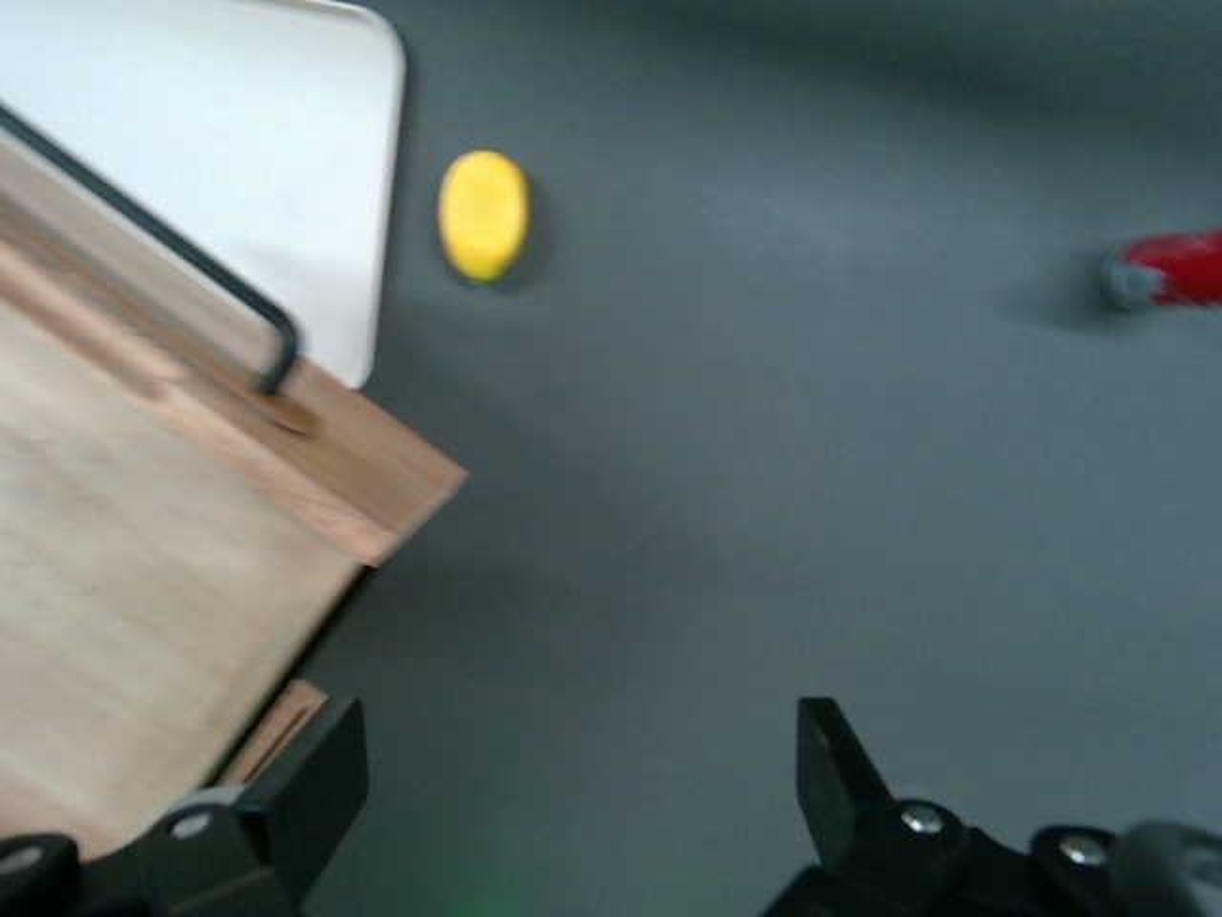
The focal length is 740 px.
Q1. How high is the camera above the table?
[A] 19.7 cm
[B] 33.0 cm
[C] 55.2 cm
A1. C

